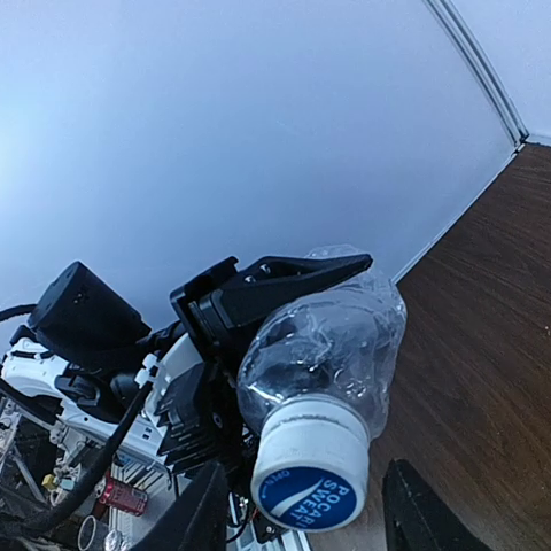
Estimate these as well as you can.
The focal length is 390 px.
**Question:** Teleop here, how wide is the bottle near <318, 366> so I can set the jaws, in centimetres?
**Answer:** 5.7

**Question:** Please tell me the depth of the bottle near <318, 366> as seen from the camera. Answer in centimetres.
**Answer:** 13.2

